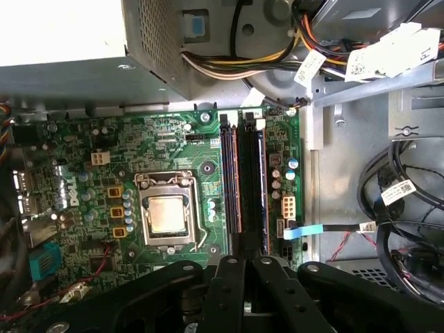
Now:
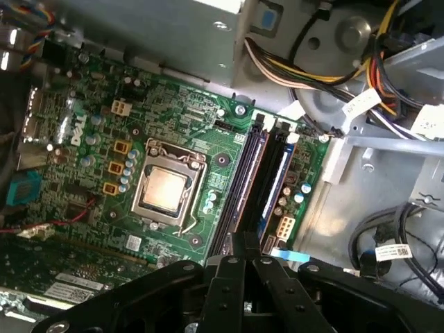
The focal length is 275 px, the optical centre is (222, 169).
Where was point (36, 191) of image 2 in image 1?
[58, 259]
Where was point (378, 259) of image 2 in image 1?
[386, 204]
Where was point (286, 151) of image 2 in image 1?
[259, 138]
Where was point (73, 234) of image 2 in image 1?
[105, 284]
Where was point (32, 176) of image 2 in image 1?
[49, 247]
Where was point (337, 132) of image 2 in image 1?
[301, 101]
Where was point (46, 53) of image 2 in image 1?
[17, 137]
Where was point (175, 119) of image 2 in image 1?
[152, 149]
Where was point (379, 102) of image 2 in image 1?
[325, 59]
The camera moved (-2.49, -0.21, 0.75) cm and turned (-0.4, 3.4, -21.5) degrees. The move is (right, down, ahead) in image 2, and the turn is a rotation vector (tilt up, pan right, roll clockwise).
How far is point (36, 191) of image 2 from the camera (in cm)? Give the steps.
Same point in image 1: (58, 259)
Lens distortion: small
With the camera's turn undone = (58, 259) rotated by (0.4, -3.4, 21.5) degrees = (13, 189)
Disparity in x = 13 - 36 = -23 px
Pixels from centre = 13 - 222 = -209 px
Depth = (focal length * move right - pixels from centre * move ahead) / disparity = (275 * (-2.49) - (-209) * 0.75) / (-23) = (-684.75 - (-156.75)) / (-23) = -528 / (-23) = 23.0 cm
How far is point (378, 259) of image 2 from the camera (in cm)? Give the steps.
Same point in image 1: (386, 204)
Lens distortion: small
With the camera's turn undone = (386, 204) rotated by (0.4, -3.4, 21.5) degrees = (342, 254)
Disparity in x = 342 - 378 = -36 px
Pixels from centre = 342 - 222 = 120 px
Depth = (focal length * move right - pixels from centre * move ahead) / disparity = (275 * (-2.49) - 120 * 0.75) / (-36) = (-684.75 - 90) / (-36) = -774.75 / (-36) = 21.5 cm
